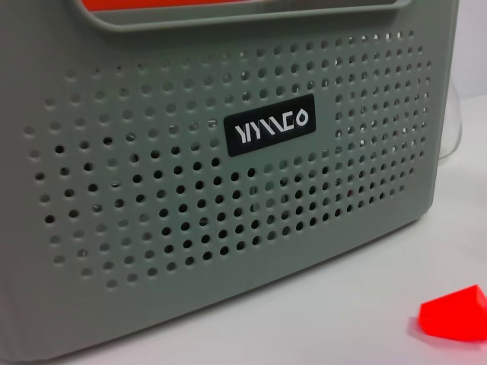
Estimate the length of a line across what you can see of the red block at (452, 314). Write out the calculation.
Physical span ≈ 2.2 cm
Endpoints: (452, 293), (452, 339)
Span in the image = 339 - 293 = 46 px
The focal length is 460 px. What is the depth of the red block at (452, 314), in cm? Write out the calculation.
Depth = focal length · physical span / span in the image = 460 · 2.2 / 46 = 22.0 cm
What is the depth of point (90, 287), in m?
0.229
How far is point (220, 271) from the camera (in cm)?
26.2
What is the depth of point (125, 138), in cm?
21.4
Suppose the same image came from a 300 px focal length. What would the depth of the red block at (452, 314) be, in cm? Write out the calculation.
Depth = focal length · physical span / span in the image = 300 · 2.2 / 46 = 14.3 cm
